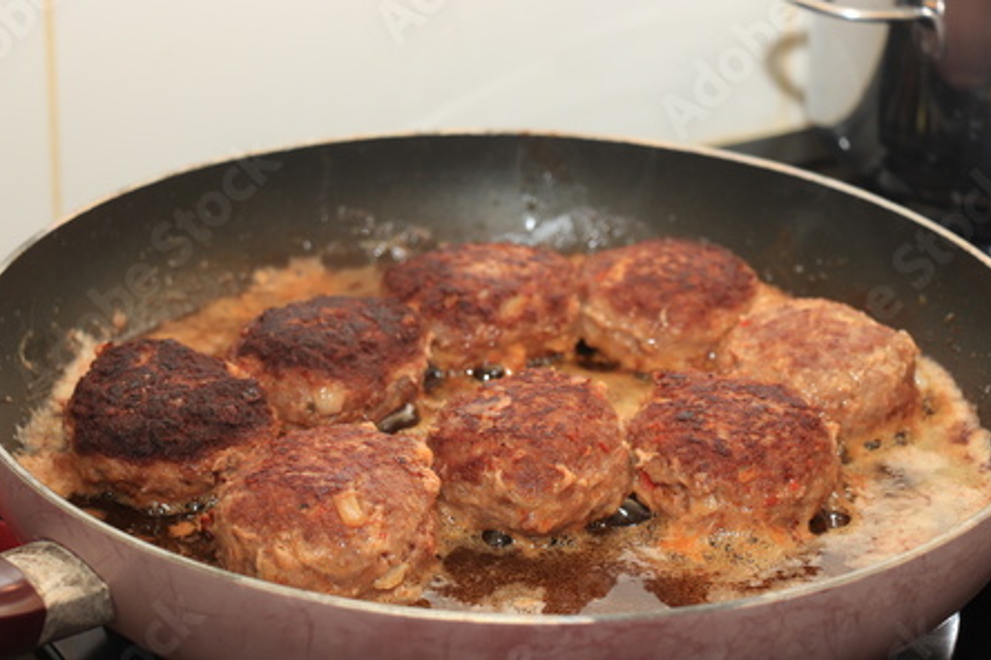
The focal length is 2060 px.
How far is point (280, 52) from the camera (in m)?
0.772
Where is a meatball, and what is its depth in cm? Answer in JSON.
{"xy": [333, 513], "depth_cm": 56.6}
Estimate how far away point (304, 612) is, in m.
0.505
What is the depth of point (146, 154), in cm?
76.6
